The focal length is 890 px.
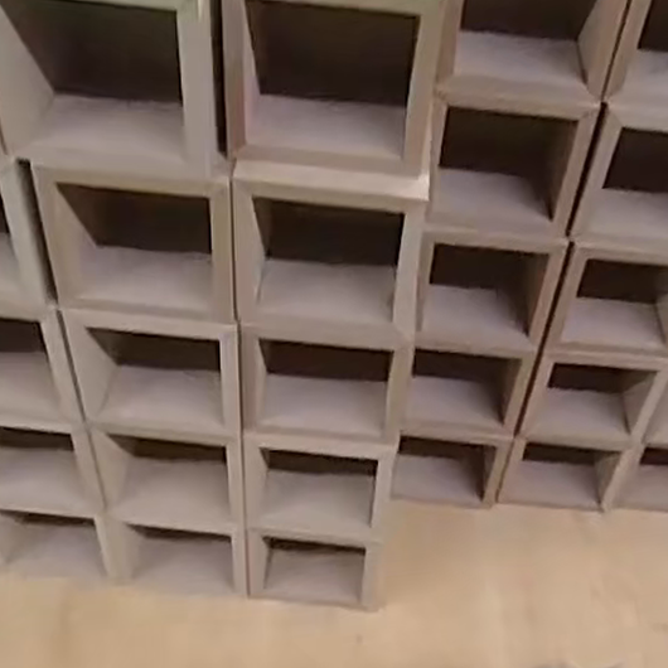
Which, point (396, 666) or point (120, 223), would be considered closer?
point (120, 223)

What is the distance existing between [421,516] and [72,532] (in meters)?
0.174

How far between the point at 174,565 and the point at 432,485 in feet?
0.456

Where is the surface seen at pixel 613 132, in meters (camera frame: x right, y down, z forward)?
(0.103, -0.074, 0.322)

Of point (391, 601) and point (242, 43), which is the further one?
point (391, 601)

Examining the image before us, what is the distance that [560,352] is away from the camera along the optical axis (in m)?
0.400

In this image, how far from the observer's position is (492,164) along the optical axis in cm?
37.3

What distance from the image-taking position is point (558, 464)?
50.1cm

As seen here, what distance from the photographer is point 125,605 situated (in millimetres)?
435

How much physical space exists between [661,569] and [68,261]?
0.334m

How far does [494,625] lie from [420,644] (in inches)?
1.51

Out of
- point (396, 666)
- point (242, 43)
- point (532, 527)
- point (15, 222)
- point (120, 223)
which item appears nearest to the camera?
point (242, 43)

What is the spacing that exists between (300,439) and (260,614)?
0.380ft

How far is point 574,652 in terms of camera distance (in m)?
0.428

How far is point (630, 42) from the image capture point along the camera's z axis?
0.983 feet

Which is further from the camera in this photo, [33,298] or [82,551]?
[82,551]

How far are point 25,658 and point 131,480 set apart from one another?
94 mm

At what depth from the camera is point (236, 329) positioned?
0.319 metres

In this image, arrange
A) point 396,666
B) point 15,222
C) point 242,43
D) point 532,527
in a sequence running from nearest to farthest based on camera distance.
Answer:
point 242,43 < point 15,222 < point 396,666 < point 532,527

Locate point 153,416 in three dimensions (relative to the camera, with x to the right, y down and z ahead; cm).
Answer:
(-7.3, 3.3, 36.9)

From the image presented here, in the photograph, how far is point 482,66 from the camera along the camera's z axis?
0.320 metres

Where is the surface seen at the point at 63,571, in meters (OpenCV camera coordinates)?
(-0.129, 0.114, 0.445)

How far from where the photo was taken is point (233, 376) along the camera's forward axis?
0.337 m
